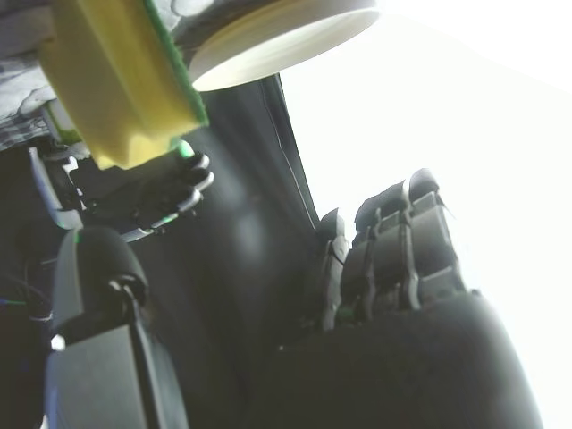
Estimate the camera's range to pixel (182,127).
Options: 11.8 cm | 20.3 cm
11.8 cm
